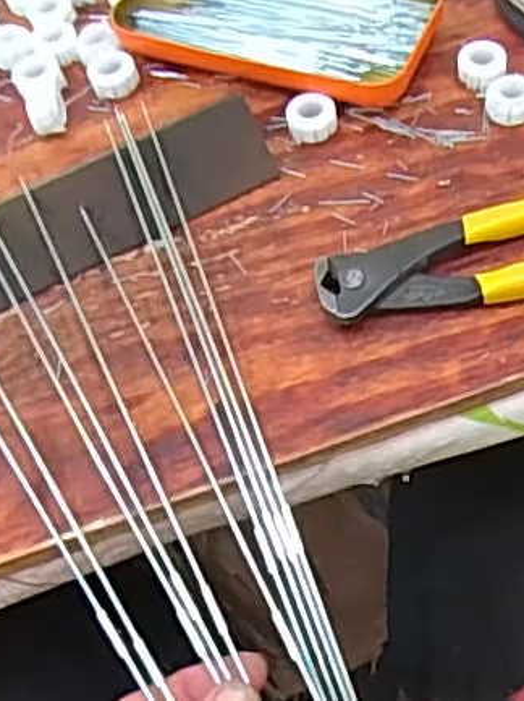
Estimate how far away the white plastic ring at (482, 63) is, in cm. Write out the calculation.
Edges: (480, 39), (480, 94)
Actual span ≈ 2.4 cm
Span in the image = 94 - 39 = 55 px
Focal length ≈ 930 px
Distance = focal length · actual span / span in the image = 930 · 2.4 / 55 = 40.6 cm
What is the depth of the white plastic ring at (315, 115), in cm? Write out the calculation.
Edges: (285, 118), (338, 118)
Actual span ≈ 2.3 cm
Span in the image = 338 - 285 = 53 px
Distance = focal length · actual span / span in the image = 930 · 2.3 / 53 = 40.4 cm
